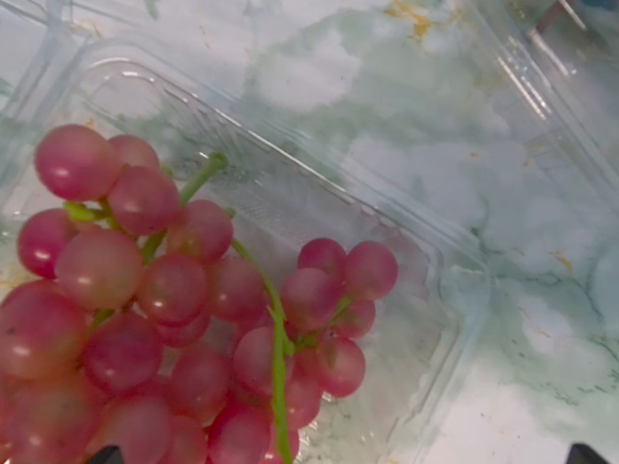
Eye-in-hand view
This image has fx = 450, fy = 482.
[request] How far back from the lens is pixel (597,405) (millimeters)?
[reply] ~172 mm
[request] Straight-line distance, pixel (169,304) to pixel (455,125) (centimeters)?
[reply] ~12.5 cm
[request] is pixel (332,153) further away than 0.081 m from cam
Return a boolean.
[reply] true
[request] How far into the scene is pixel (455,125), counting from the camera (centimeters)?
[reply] ~17.6 cm
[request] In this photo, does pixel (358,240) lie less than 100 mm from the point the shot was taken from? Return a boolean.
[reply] false
